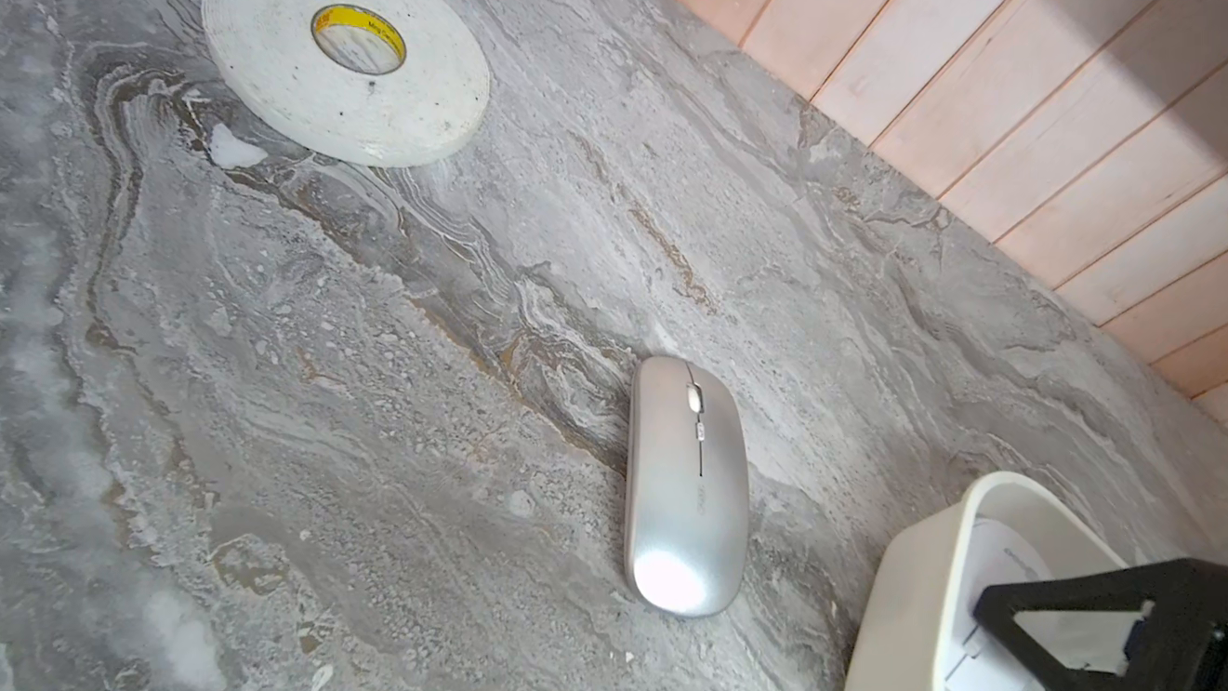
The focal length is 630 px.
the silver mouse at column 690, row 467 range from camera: 26.0 cm.
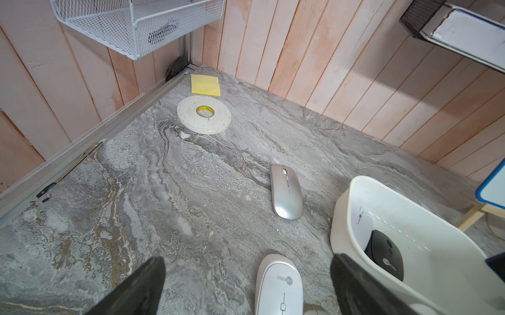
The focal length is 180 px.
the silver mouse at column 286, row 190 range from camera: 31.1 cm.
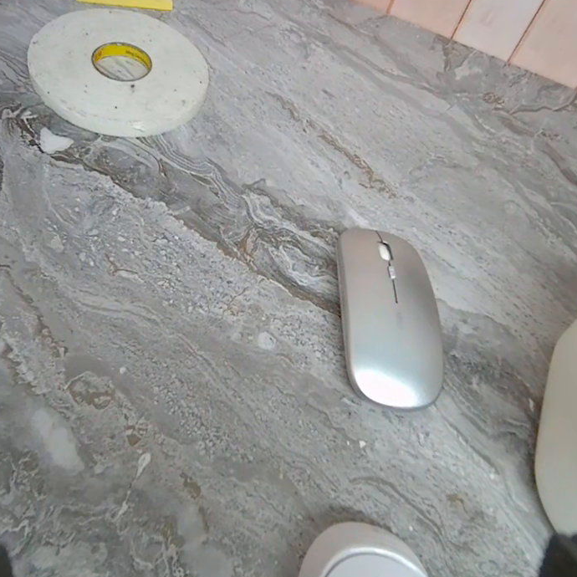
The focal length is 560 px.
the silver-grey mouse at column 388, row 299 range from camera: 30.7 cm.
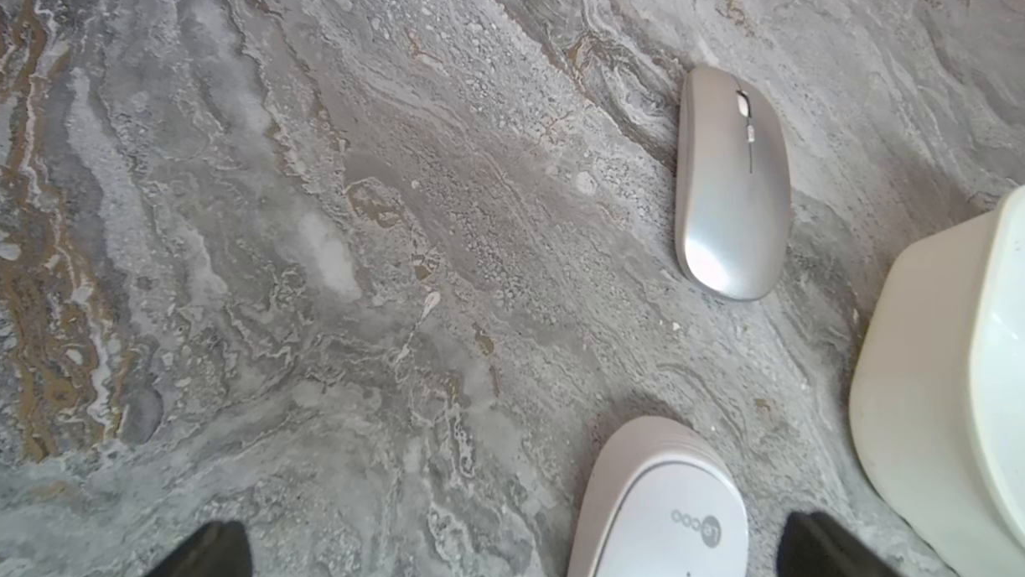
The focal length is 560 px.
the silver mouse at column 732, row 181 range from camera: 24.7 cm.
